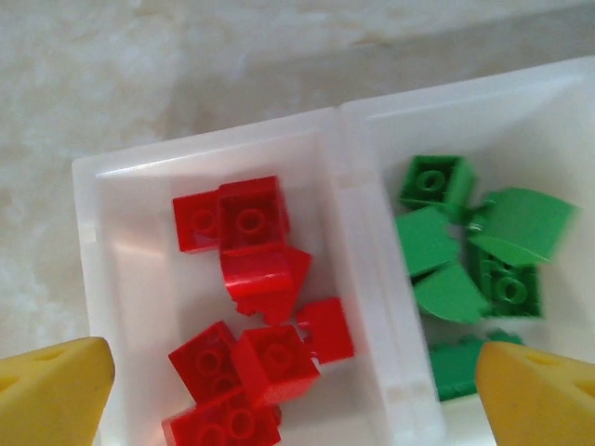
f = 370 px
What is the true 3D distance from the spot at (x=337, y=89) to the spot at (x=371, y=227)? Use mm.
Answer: Best guess: 135 millimeters.
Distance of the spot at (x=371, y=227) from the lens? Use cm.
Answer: Its depth is about 15.3 centimeters.
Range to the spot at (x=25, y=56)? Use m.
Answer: The depth is 0.257 meters.
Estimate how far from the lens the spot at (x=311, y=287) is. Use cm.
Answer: Estimated at 22.3 centimeters.
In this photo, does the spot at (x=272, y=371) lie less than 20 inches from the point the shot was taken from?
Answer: yes
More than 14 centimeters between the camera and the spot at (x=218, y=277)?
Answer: yes
